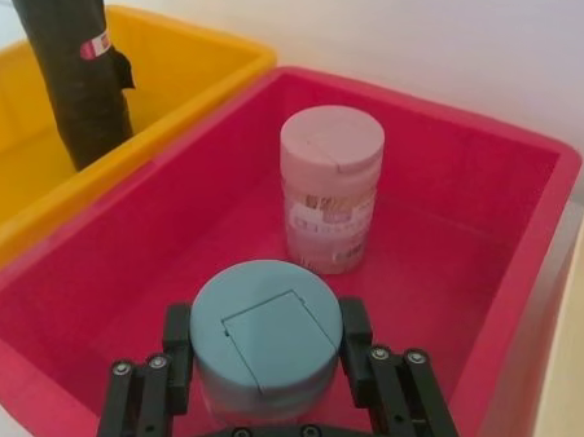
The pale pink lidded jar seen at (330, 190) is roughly 45 mm across.
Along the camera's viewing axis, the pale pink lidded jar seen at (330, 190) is 234 mm out.
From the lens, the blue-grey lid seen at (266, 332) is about 161 mm away.
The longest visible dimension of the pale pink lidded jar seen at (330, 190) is 89 mm.
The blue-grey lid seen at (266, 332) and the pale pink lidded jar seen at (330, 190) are 93 mm apart.
